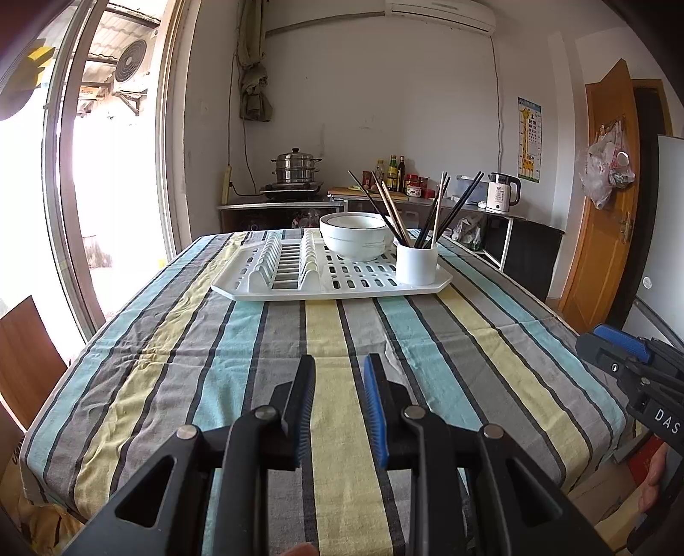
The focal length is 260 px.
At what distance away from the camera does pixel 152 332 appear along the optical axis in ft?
0.927

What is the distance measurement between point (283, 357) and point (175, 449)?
0.684 ft

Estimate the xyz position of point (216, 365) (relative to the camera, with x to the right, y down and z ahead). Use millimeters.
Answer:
(-125, 73, 244)

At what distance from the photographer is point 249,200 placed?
4.764 ft

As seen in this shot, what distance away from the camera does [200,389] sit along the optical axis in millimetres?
212

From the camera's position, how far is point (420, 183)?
159.2cm

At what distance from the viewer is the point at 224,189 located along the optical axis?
1326 millimetres

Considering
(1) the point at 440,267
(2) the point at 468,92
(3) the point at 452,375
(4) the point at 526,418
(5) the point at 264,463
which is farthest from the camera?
(2) the point at 468,92

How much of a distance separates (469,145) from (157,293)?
1942 millimetres

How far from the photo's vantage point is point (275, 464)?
64 mm

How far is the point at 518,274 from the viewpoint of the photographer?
1647 mm

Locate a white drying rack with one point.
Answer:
(325, 274)

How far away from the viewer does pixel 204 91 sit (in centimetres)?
93.4

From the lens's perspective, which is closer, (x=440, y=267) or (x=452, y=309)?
(x=452, y=309)

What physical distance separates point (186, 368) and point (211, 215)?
1302 millimetres

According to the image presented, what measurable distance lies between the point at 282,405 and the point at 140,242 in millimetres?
1833

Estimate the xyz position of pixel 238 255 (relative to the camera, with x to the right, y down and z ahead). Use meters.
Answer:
(-0.207, -0.080, 0.517)

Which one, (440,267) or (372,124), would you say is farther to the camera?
(372,124)

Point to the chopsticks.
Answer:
(432,210)
